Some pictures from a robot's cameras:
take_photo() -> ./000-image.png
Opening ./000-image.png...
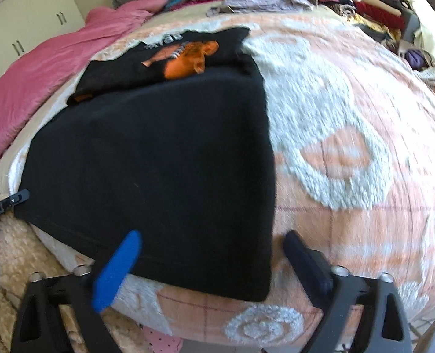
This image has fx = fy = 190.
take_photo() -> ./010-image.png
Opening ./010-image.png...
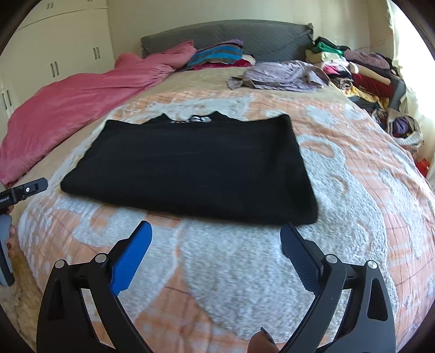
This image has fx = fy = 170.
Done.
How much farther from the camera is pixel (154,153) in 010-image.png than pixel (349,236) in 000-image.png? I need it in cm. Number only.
15.8

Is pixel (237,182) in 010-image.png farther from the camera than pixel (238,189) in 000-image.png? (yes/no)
yes

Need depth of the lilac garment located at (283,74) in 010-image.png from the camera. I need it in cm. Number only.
61.5

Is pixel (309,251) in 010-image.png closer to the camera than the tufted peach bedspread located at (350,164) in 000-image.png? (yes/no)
yes

